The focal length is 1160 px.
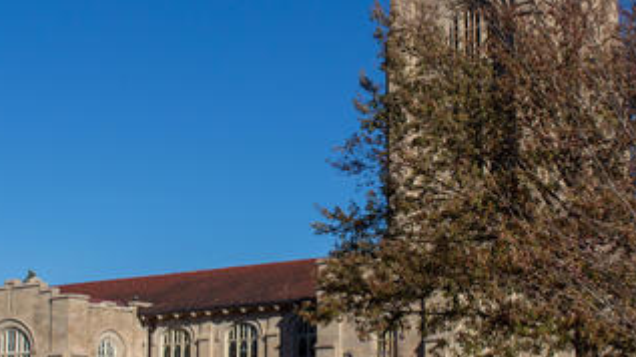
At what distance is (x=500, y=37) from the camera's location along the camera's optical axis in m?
22.3

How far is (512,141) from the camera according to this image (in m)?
21.9

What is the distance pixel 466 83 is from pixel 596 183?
4914mm

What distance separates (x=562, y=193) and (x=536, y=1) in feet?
16.1

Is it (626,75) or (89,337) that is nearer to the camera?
(626,75)

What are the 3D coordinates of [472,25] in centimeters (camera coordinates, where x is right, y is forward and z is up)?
(368, 2769, 365)

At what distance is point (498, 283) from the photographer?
2015 centimetres

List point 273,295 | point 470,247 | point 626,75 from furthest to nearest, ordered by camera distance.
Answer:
point 273,295, point 470,247, point 626,75

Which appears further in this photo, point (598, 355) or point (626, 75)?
point (598, 355)

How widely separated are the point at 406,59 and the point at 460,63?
6.88 feet

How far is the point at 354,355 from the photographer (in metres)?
45.4

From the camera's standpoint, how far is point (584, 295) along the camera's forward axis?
17.7 metres

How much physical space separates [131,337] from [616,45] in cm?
3934

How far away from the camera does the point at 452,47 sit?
2424cm

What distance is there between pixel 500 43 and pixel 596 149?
4.03 m

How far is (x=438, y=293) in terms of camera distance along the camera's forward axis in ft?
87.7

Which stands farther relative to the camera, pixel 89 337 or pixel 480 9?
pixel 89 337

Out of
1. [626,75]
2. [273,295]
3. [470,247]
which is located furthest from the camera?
[273,295]

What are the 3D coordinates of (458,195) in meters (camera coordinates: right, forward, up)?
(2.61, 21.60, -0.32)

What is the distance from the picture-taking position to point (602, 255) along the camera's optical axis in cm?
1760

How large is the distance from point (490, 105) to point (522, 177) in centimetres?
176

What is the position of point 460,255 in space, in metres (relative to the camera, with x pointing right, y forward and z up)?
(2.54, 20.77, -1.38)

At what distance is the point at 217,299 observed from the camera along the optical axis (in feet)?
177
